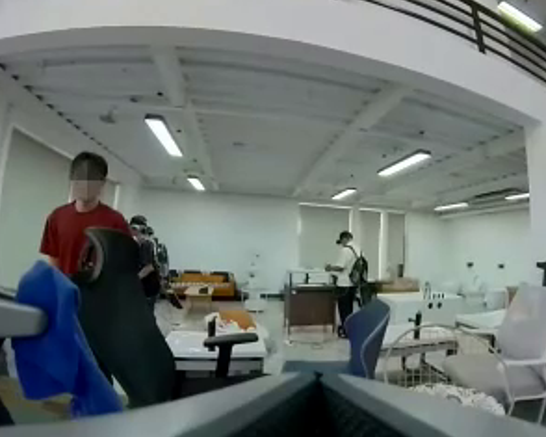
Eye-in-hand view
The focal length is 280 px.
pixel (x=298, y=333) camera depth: 14 feet
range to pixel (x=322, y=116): 10 feet
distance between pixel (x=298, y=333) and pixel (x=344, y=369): 10 feet
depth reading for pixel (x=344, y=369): 4 feet
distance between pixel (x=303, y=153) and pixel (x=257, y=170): 4 feet
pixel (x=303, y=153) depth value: 15 feet
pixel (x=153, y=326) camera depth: 3 feet
